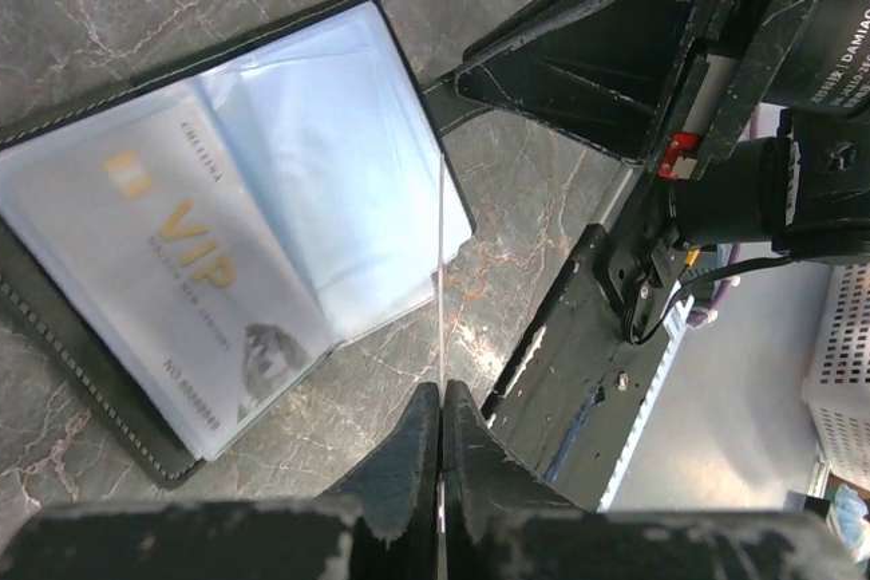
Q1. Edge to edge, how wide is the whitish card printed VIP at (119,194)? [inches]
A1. 2.2 in

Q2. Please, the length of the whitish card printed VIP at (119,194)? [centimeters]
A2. 9.3 cm

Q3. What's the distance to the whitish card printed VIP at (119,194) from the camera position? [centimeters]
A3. 15.3 cm

